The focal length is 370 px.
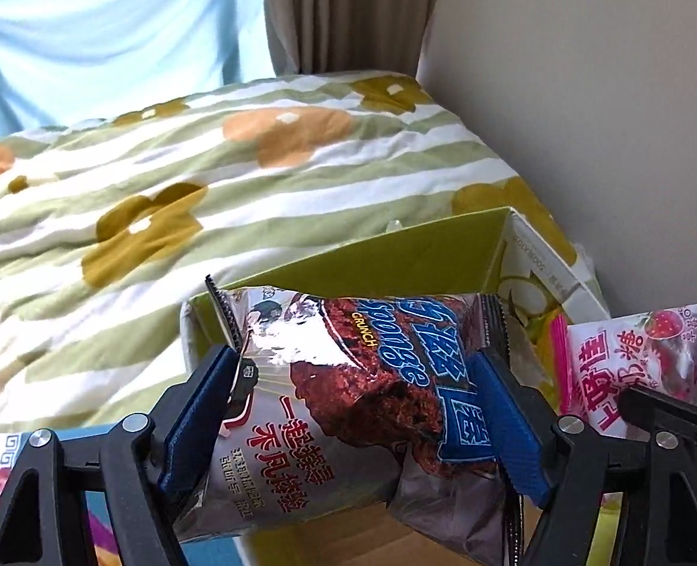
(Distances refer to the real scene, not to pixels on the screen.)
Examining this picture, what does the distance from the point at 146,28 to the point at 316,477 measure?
4.179ft

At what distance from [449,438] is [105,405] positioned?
500 mm

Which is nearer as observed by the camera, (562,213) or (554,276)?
(554,276)

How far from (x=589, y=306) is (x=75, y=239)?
0.79 m

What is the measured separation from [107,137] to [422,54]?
102.3 centimetres

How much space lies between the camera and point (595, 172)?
2.059 feet

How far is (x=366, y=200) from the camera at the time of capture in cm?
65.8

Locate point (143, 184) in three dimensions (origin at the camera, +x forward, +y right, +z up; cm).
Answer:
(63.5, -41.5, 19.2)

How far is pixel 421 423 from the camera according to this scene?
0.294ft

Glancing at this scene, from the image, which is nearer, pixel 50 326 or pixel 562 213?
pixel 50 326

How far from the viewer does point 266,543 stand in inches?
5.83

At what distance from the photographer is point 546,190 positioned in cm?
78.4

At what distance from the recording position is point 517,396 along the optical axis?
82 millimetres

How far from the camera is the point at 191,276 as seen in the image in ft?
1.69

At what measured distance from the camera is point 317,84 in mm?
931

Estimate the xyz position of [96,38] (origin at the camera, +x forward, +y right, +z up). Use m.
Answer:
(0.745, -0.803, 0.745)

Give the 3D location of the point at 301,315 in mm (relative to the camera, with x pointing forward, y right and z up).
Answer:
(116, -15, -10)

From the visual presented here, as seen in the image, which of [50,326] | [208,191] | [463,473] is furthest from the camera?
[208,191]

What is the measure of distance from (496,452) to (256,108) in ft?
2.81

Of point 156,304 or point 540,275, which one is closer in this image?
point 540,275

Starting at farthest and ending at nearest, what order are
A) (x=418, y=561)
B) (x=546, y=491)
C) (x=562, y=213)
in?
(x=562, y=213), (x=418, y=561), (x=546, y=491)

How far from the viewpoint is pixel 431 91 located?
108.9cm

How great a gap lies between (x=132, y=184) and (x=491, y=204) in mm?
722
